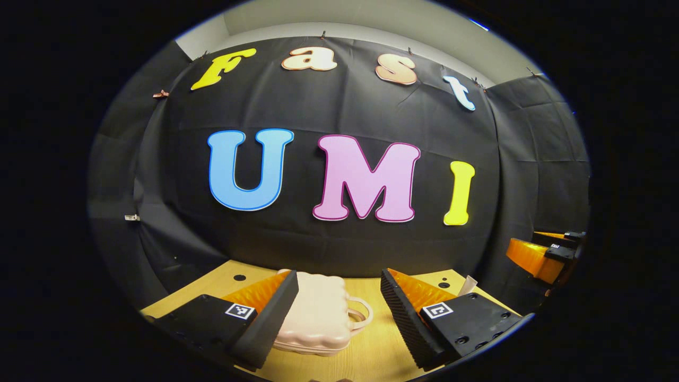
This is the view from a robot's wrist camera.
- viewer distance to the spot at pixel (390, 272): 5.1 inches.
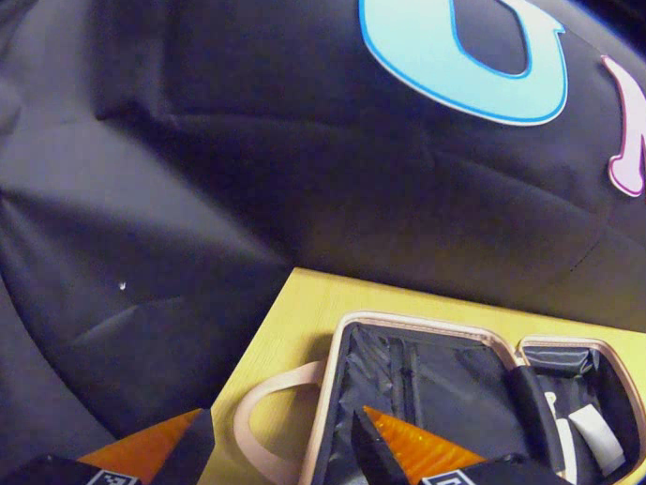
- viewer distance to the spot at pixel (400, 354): 12.1 inches.
